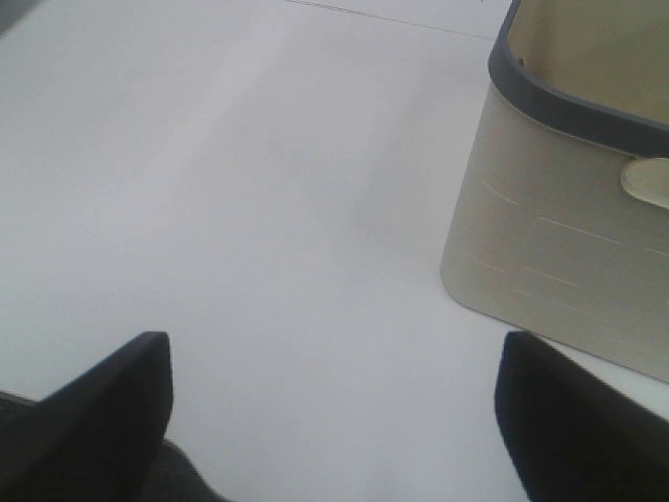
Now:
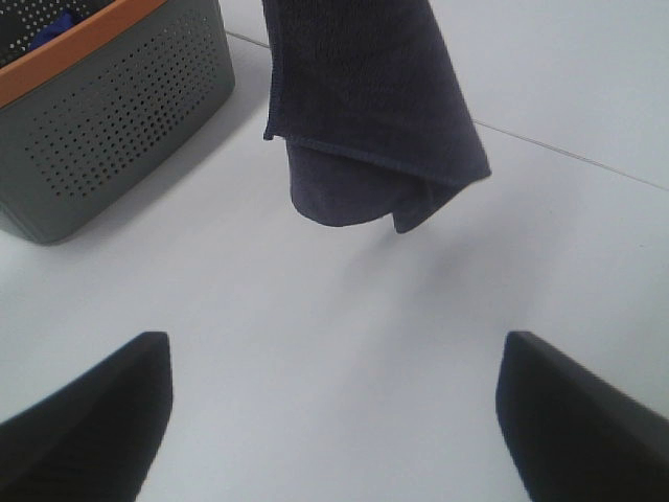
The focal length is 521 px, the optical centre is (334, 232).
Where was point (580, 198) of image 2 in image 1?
[350, 33]
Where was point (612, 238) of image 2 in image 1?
[379, 56]
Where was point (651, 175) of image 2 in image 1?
[399, 13]
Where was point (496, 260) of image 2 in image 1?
[293, 82]
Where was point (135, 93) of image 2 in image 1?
out of view
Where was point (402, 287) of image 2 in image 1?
[217, 111]
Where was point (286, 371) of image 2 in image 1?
[119, 188]
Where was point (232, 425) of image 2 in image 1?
[72, 236]
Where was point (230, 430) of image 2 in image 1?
[71, 240]
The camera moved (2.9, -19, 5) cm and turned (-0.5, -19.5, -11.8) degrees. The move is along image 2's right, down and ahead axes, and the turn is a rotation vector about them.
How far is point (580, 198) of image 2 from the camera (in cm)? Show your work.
Same point in image 1: (350, 33)
Lens distortion: small
Without the rotation = (350, 33) rotated by (0.5, 19.5, 11.8) degrees = (582, 38)
Parallax in y = 38 - 198 = -160 px
Pixels from centre = 38 - 232 = -194 px
Depth = (focal length * move down - pixels from centre * move ahead) / parallax = (521 * (-19) - (-194) * 5) / (-160) = (-9899 - (-970)) / (-160) = -8929 / (-160) = 55.8 cm
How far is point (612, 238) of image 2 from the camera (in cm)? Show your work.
Same point in image 1: (379, 56)
Lens distortion: small
Without the rotation = (379, 56) rotated by (0.5, 19.5, 11.8) degrees = (611, 66)
Parallax in y = 66 - 238 = -172 px
Pixels from centre = 66 - 232 = -166 px
Depth = (focal length * move down - pixels from centre * move ahead) / parallax = (521 * (-19) - (-166) * 5) / (-172) = (-9899 - (-830)) / (-172) = -9069 / (-172) = 52.7 cm
